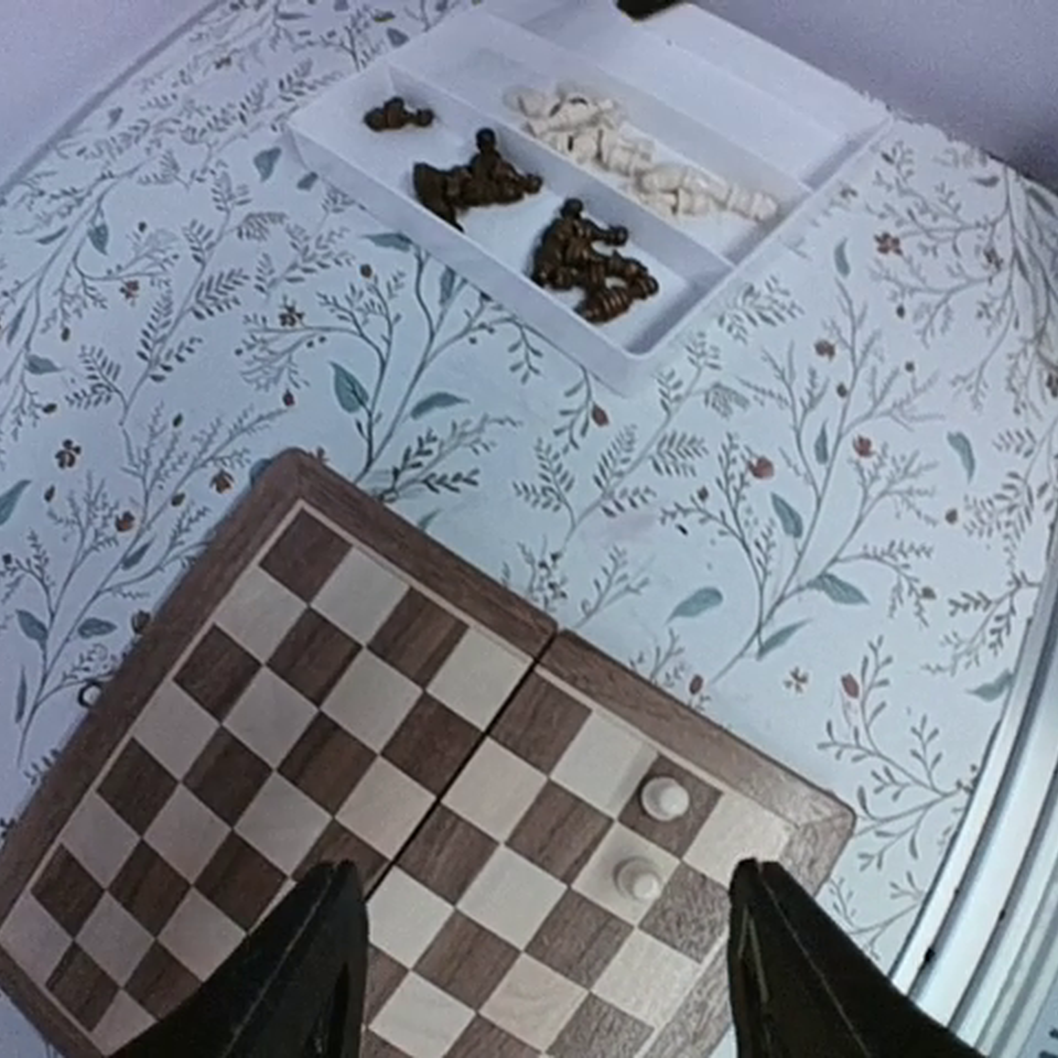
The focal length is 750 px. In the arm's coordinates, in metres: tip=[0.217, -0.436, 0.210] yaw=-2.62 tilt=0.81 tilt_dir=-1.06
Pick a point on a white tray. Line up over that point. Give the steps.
White tray: at (691, 131)
Where the gripper would land: (540, 830)
Error right in the image ≈ 0.087 m
Error up in the image ≈ 0.366 m
Image right, in the arm's axes = (cos(yaw), sin(yaw)) = (cos(-2.62), sin(-2.62)) = (-0.867, -0.498)
Image up, in the arm's axes = (-sin(yaw), cos(yaw)) = (0.498, -0.867)
Move = error right × image right + error up × image up = 0.087 × (-0.867, -0.498) + 0.366 × (0.498, -0.867) = (0.107, -0.361) m
Goal = tip + move = (0.217, -0.436) + (0.107, -0.361) = (0.324, -0.797) m
Distance to move = √(0.107² + (-0.361)²) = 0.377 m
Already lined up (within 0.02 m)? 0.377 ≥ 0.02, so no
